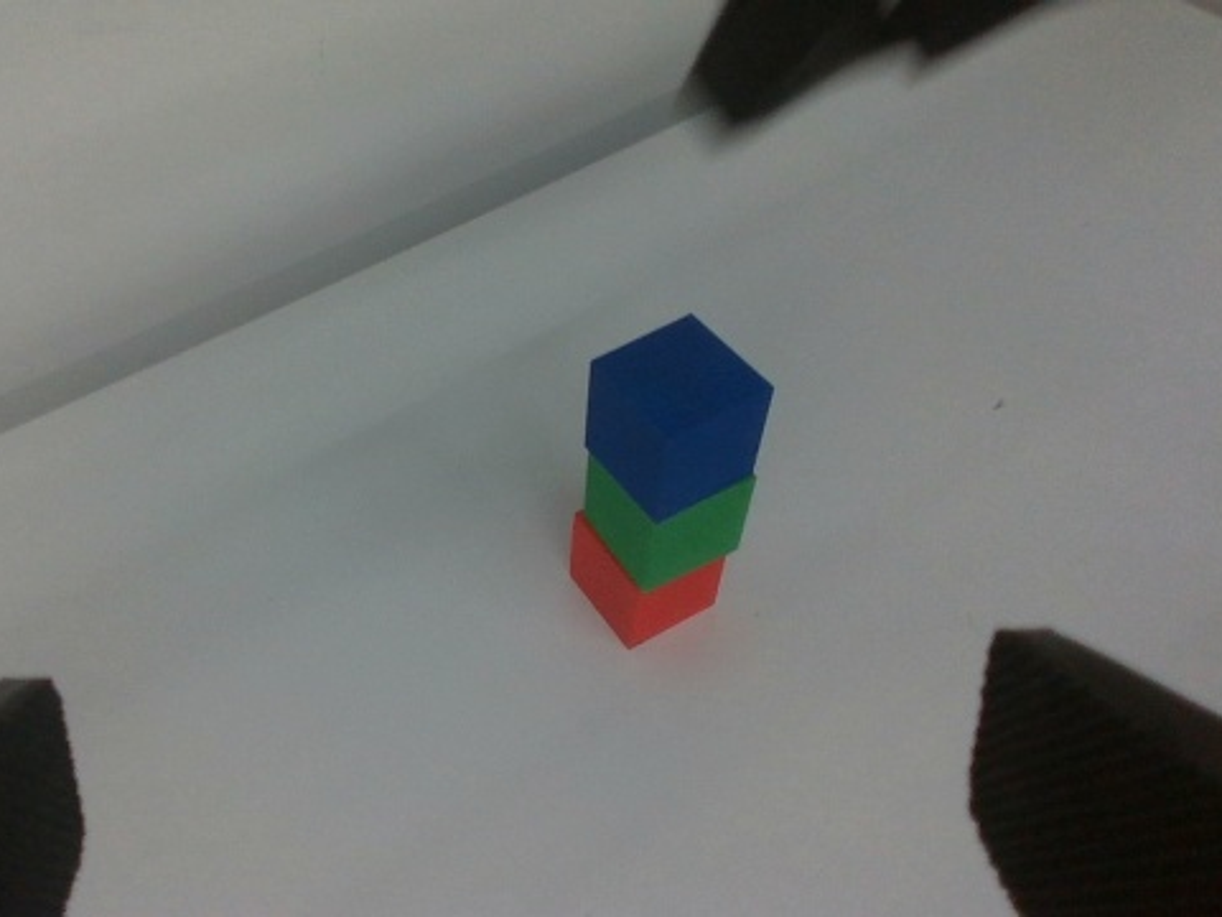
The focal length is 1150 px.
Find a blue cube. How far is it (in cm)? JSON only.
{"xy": [681, 396], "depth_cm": 42.1}
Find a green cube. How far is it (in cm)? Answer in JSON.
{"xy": [663, 548], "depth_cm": 46.5}
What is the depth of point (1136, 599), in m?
0.528
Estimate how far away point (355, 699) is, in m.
0.512
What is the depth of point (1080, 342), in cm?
62.9
